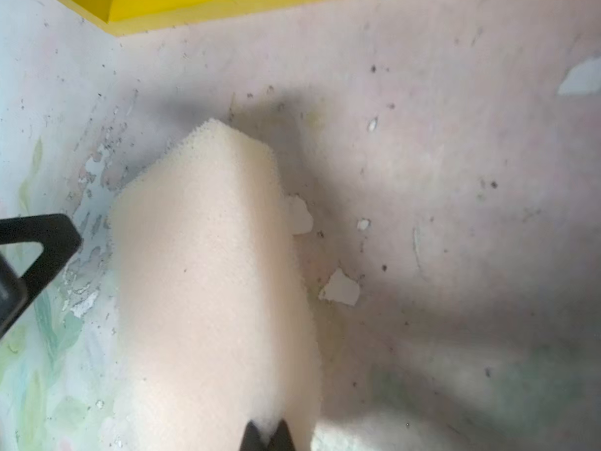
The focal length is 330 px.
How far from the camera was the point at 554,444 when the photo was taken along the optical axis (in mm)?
102

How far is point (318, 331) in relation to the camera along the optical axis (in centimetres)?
13.5

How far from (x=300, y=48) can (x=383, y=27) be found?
3.6 centimetres

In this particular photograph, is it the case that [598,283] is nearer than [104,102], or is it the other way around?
[598,283]

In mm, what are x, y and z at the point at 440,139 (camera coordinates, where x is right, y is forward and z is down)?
(48, 124, -27)

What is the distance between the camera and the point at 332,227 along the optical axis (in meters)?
0.138

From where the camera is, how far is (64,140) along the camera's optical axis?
9.31 inches

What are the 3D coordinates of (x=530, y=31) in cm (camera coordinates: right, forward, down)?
(7.0, 11.7, -5.6)

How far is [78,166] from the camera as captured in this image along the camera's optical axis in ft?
0.738

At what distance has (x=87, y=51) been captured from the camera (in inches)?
9.12

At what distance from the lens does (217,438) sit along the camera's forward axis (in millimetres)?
95

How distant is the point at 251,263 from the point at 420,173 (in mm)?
68

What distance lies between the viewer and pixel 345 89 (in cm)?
14.2

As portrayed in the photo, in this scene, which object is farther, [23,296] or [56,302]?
[56,302]

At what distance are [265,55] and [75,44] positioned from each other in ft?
0.589

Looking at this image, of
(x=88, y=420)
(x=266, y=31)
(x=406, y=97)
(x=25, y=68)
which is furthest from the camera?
(x=25, y=68)

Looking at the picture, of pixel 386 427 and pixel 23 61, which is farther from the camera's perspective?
pixel 23 61

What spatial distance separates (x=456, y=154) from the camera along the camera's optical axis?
122 millimetres

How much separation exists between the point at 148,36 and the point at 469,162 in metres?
0.193

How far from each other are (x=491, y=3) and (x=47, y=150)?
29.2cm

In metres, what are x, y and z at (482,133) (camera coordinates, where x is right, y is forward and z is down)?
(0.059, 0.119, -0.028)

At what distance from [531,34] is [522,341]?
0.292 feet

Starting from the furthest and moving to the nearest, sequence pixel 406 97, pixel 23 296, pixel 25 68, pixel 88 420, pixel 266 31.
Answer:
pixel 25 68 > pixel 88 420 > pixel 266 31 > pixel 406 97 > pixel 23 296
